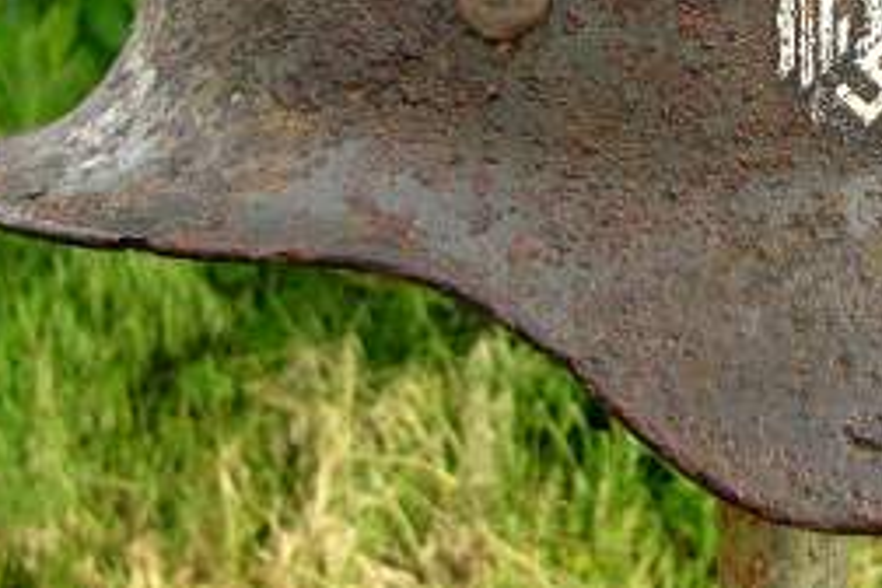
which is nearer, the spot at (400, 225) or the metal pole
The spot at (400, 225).
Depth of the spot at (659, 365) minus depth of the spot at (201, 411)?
About -525 mm.
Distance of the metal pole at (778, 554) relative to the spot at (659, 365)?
About 171 mm.
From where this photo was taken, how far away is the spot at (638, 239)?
About 573 mm.
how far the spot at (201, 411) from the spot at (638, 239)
About 555 mm.
